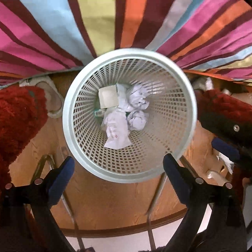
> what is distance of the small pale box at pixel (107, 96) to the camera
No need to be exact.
About 0.31 meters.
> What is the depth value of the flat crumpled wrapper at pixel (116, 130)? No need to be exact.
About 0.29 meters.
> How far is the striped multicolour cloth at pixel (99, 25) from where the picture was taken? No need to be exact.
The striped multicolour cloth at pixel (99, 25) sits about 0.08 meters away.
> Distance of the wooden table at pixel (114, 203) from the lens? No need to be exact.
0.52 meters, roughly.
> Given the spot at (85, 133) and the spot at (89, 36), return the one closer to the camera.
The spot at (89, 36) is closer to the camera.
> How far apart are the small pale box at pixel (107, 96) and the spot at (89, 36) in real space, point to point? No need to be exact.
About 0.21 meters apart.
